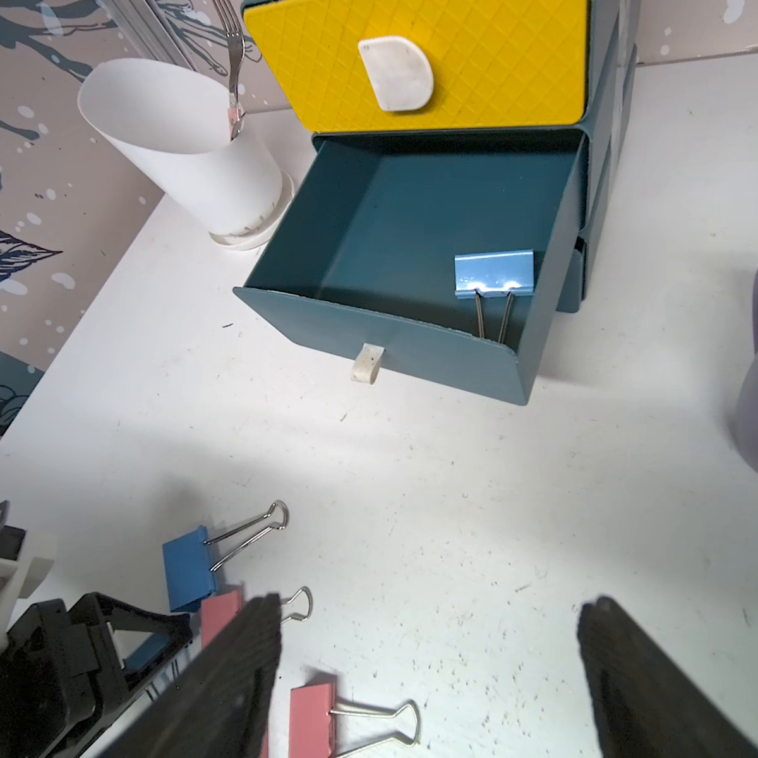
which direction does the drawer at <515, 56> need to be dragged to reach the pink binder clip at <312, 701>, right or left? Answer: left
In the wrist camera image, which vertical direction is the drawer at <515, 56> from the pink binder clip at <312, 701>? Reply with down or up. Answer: up
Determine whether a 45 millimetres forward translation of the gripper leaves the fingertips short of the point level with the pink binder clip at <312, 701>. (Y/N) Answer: Y
